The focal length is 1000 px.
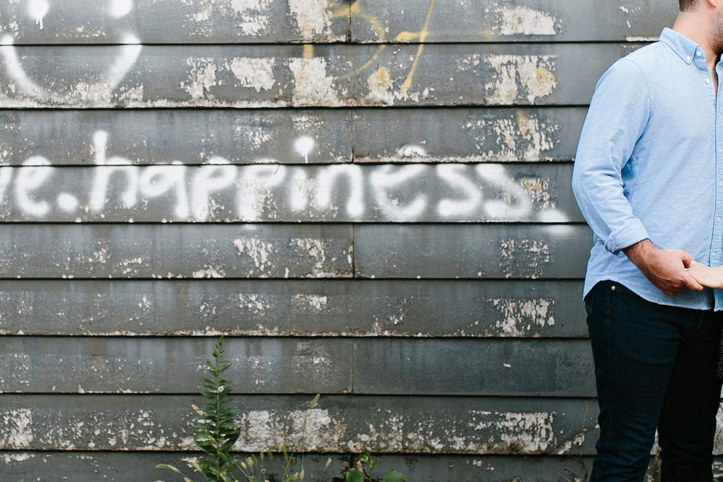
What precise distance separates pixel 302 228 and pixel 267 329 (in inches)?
14.4

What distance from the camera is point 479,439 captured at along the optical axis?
343 centimetres

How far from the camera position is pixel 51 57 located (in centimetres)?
335

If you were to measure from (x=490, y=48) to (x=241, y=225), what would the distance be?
3.36 feet

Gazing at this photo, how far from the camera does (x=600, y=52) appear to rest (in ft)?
10.8

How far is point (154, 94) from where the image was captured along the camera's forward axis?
3.35m

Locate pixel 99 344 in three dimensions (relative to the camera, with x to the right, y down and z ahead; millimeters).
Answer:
(-894, 349, 3438)

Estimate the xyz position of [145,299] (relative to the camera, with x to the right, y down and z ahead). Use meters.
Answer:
(-0.74, 0.20, 3.42)

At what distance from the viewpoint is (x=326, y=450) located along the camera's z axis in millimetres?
3454

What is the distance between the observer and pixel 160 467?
3460 millimetres

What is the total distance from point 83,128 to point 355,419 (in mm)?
1350

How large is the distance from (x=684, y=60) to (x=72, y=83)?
1985 mm

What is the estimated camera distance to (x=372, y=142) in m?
3.34

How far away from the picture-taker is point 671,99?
246 centimetres

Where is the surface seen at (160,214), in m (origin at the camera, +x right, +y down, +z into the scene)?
(-0.68, -0.09, 3.39)

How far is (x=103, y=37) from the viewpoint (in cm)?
334

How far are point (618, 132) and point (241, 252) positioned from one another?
143 centimetres

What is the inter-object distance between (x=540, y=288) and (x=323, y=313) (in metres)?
0.73
